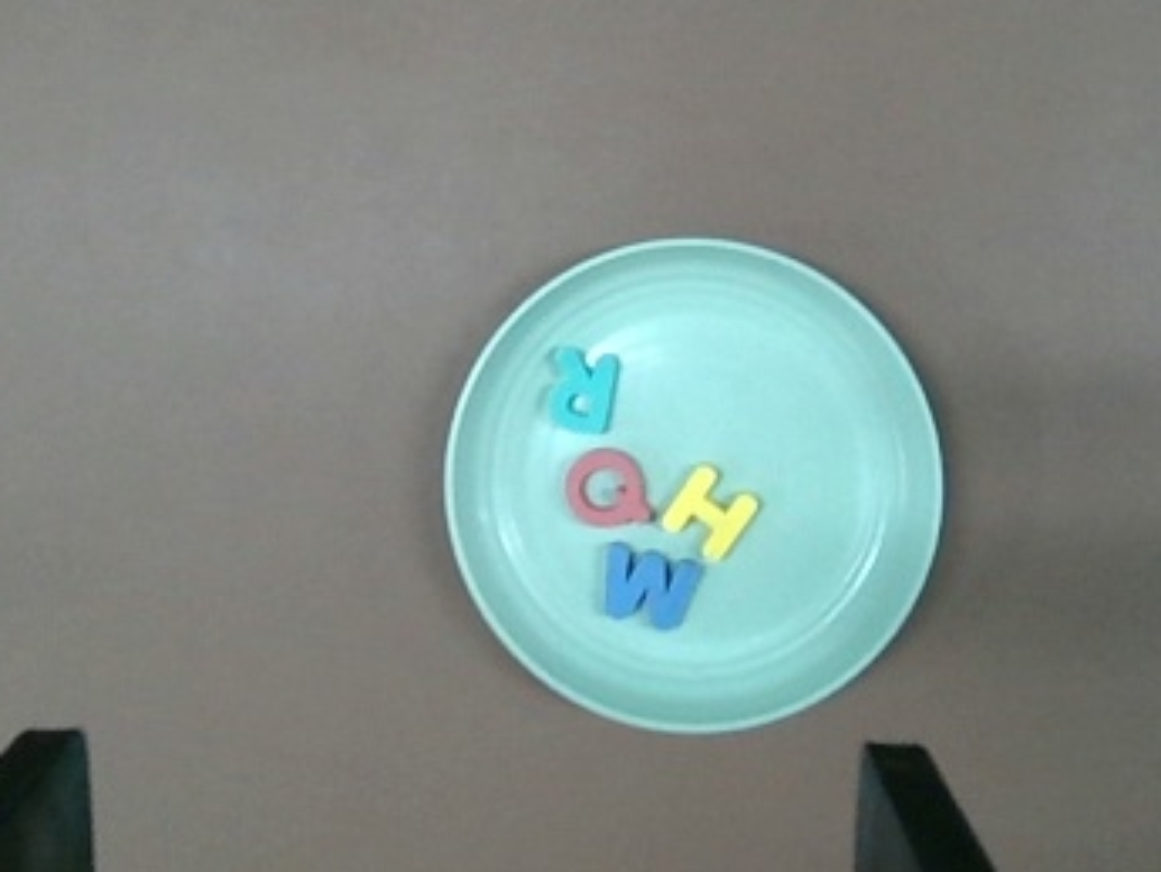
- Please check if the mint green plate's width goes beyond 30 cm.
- No.
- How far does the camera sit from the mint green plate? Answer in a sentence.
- Along the camera's viewing axis, the mint green plate is 54.1 cm out.
